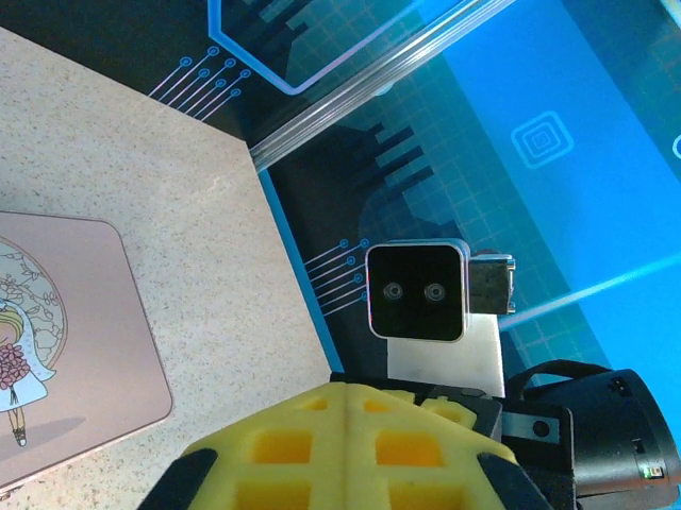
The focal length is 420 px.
At what distance from the camera does the pink box at pixel <75, 340> appear, in centimetres? Roughly is fine. Number only.
29
Estimate the real-world distance between the pink box at pixel <75, 340> and point <248, 305>. Measure in centimetres. Roughly is fine. Number only.
33
I'm trying to figure out if point <436, 337> or point <121, 17> is closer to the camera. Which?
point <436, 337>
What's the depth to point <231, 39>, in centimetres? Roughly is fine. Number only.
60
Find the depth of point <499, 224>. Measure in centimetres. Roughly is fine. Number only.
68
What depth does the camera see point <452, 305> at, in centimetres? Roughly is fine. Number only.
17
does point <248, 305> sit further than 100 cm away from the lens
True or false?
False.
Estimate how far from the lens point <109, 69> is. Measure in centimetres. Roughly is fine. Number only.
56
